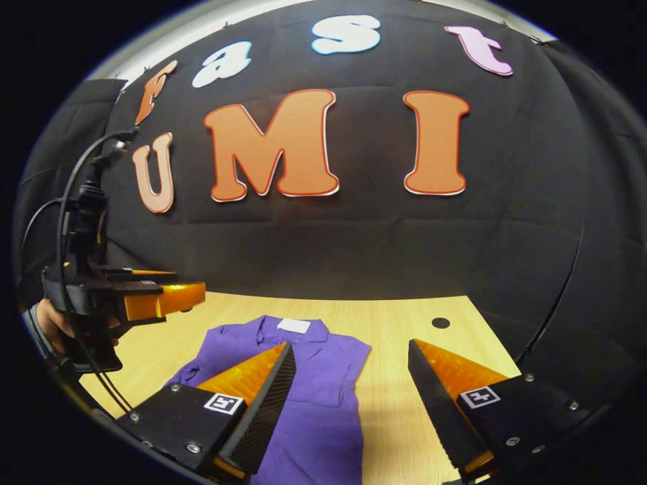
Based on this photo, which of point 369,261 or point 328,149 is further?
point 369,261

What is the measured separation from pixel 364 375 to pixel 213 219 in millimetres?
609

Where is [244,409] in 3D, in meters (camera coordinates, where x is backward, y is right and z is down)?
(-0.067, -0.036, 0.079)

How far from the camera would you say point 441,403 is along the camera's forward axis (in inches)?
2.69

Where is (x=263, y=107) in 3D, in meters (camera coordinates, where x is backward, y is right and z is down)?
(-0.446, -0.152, -0.368)

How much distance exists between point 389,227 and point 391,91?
1.253 feet

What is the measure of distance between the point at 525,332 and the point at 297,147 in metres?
1.04

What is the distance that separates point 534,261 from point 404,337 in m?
0.51

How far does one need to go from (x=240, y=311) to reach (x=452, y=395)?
70.7 centimetres

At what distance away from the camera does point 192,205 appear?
61.3cm

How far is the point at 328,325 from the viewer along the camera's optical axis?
586 mm

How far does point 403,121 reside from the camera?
0.42 m

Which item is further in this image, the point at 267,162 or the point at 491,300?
the point at 491,300

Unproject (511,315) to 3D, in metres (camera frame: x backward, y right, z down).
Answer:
(-0.566, 0.665, 0.293)

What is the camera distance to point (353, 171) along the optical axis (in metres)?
0.50

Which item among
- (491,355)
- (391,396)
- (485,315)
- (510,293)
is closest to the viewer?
(391,396)

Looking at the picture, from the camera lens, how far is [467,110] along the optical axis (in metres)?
0.36

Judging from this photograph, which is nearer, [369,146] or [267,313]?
[369,146]

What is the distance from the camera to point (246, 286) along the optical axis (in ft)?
2.46

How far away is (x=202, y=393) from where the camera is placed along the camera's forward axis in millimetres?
69

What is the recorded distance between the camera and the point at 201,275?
75.2 centimetres

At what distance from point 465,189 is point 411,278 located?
0.33 m

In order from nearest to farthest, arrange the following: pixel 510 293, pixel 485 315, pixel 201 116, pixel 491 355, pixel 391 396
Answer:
pixel 391 396, pixel 491 355, pixel 201 116, pixel 510 293, pixel 485 315
